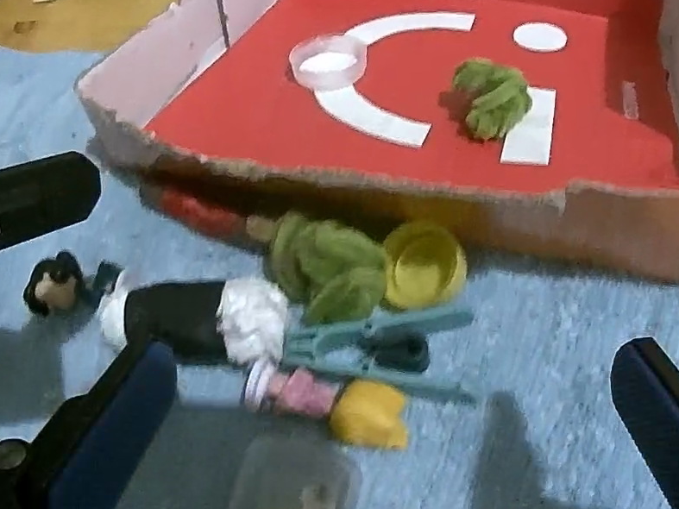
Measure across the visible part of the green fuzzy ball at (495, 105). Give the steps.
Actual span ≈ 3.8 cm
Endpoints: (477, 58), (507, 134)
Span in the image = √((507 − 477)² + (134 − 58)²) = 82 px
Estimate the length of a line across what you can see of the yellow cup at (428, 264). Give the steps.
Actual span ≈ 2.7 cm
Endpoints: (386, 265), (467, 264)
Span in the image = √((467 − 386)² + (265 − 264)²) = 81 px
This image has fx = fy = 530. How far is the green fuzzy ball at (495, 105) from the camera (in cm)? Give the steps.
Depth = focal length × actual span ÷ span in the image = 530 × 3.8 ÷ 82 = 24.6 cm
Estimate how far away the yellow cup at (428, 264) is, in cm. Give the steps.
Depth = focal length × actual span ÷ span in the image = 530 × 2.7 ÷ 81 = 17.7 cm
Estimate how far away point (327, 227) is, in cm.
17.2
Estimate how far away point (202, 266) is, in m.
0.197
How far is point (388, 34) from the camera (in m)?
0.308
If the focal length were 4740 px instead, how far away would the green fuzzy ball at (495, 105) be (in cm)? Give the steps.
Depth = focal length × actual span ÷ span in the image = 4740 × 3.8 ÷ 82 = 219.7 cm
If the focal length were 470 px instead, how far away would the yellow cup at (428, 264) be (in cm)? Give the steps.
Depth = focal length × actual span ÷ span in the image = 470 × 2.7 ÷ 81 = 15.7 cm
